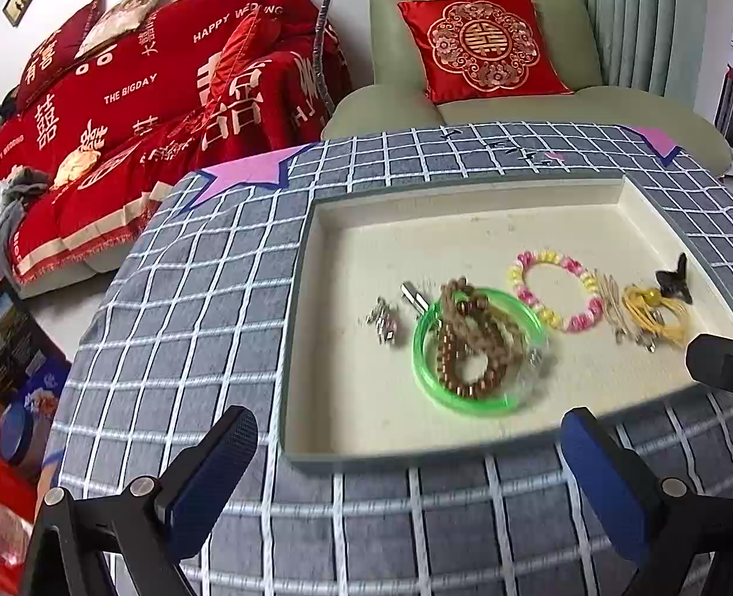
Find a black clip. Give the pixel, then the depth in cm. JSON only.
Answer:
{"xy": [676, 279], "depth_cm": 18.9}

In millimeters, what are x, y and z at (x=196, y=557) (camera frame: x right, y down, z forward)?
(-100, 142, 149)

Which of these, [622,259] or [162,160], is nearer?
[622,259]

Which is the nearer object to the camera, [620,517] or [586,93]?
[620,517]

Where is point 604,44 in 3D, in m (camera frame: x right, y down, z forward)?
(0.814, -0.930, 0.858)

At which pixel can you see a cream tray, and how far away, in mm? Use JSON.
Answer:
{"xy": [451, 196], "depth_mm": 290}

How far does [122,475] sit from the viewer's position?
186 millimetres

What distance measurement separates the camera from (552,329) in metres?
0.20

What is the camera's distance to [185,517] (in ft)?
0.21

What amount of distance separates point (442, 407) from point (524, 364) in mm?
51

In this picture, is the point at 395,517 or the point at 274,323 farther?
the point at 274,323

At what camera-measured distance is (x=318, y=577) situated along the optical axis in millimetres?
138

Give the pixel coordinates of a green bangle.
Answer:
(434, 388)

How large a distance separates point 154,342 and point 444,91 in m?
0.90

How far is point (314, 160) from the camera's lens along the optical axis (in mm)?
433

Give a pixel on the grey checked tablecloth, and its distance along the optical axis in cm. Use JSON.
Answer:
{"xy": [404, 550], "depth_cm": 14.2}

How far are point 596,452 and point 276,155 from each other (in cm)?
49.7

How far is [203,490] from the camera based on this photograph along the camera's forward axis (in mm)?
75

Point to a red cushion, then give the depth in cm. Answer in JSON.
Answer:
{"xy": [487, 42], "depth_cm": 77.1}

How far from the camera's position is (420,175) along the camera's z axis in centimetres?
35.4

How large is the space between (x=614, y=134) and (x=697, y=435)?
1.448 ft

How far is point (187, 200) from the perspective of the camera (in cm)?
42.6

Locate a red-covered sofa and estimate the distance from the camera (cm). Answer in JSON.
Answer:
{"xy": [168, 95], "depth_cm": 117.1}
